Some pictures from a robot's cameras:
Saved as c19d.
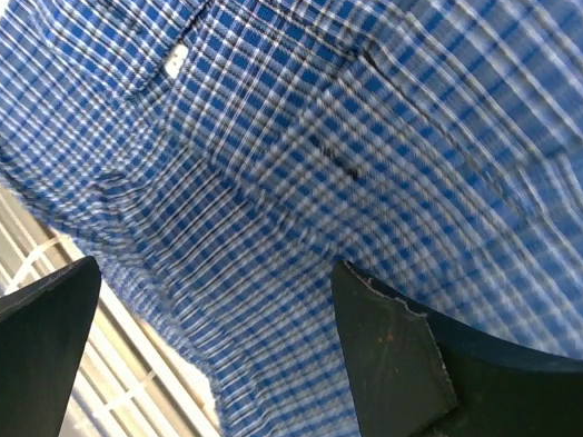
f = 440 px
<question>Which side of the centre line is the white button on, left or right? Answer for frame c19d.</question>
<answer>left</answer>
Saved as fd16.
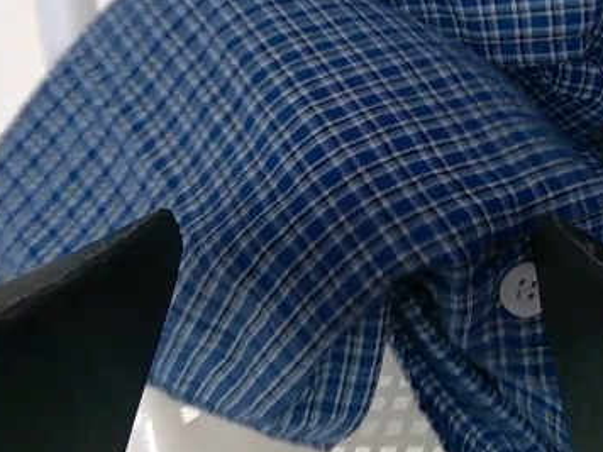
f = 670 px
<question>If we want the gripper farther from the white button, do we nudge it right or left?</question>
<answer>left</answer>
